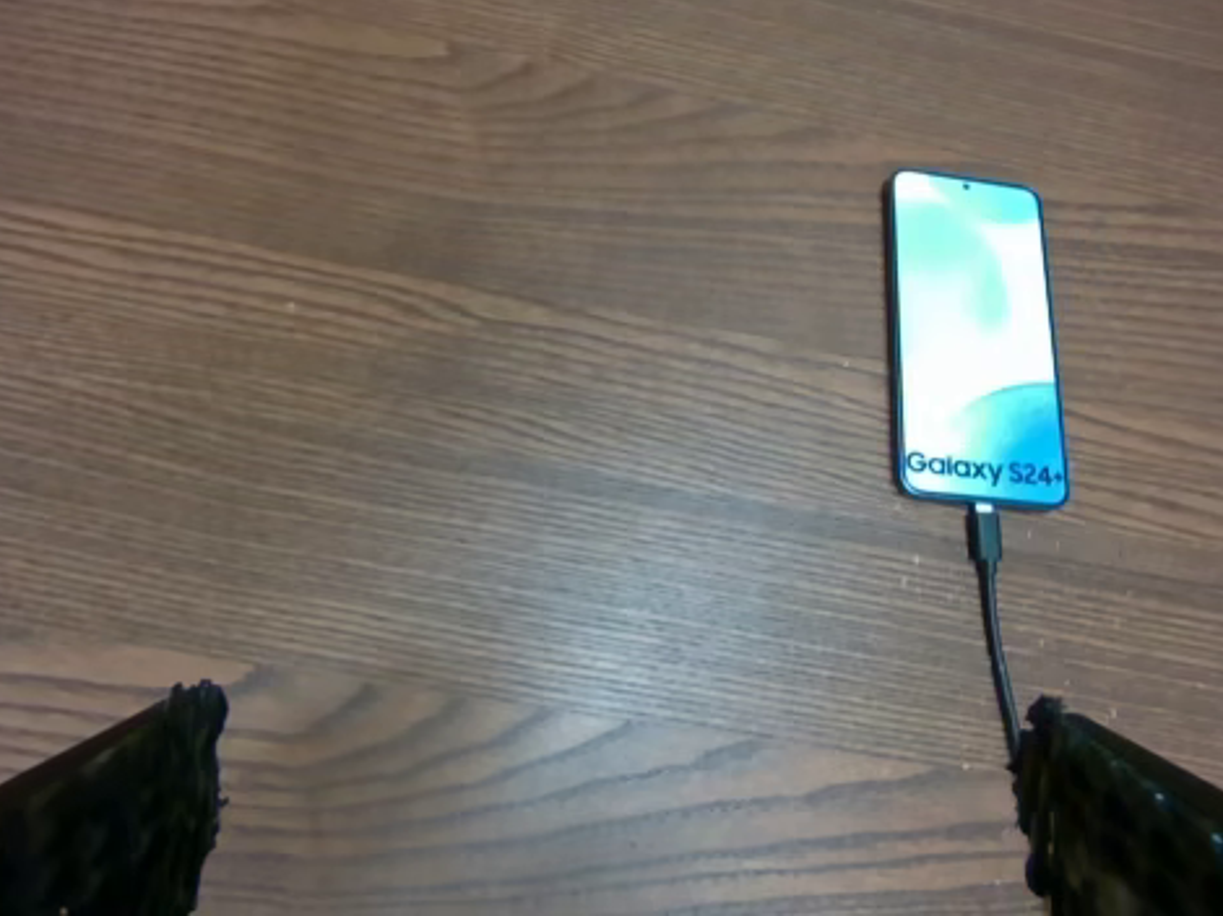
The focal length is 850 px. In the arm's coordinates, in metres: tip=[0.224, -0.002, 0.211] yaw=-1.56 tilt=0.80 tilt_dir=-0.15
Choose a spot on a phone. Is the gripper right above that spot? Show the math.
Phone: at (977, 378)
Going straight down, the gripper lands at: (527, 741)
Gap right in the picture ~ 0.187 m
Gap up in the picture ~ 0.150 m
Picture right, in the arm's axes = (cos(yaw), sin(yaw)) = (cos(-1.56), sin(-1.56)) = (0.011, -1.000)
Picture up, in the arm's axes = (-sin(yaw), cos(yaw)) = (1.000, 0.011)
Move = gap right * picture right + gap up * picture up = 0.187 * (0.011, -1.000) + 0.150 * (1.000, 0.011) = (0.152, -0.185) m
Goal = tip + move = (0.224, -0.002) + (0.152, -0.185) = (0.376, -0.187) m
Length of the move = sqrt(0.152**2 + (-0.185)**2) = 0.239 m
Lined up (within 0.02 m)? 0.239 >= 0.02, so no
